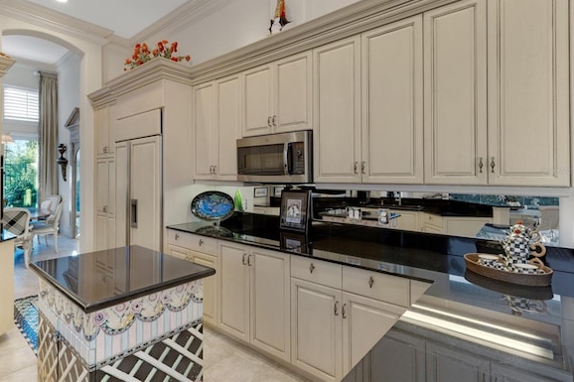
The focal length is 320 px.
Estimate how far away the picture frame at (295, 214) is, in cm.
272.7
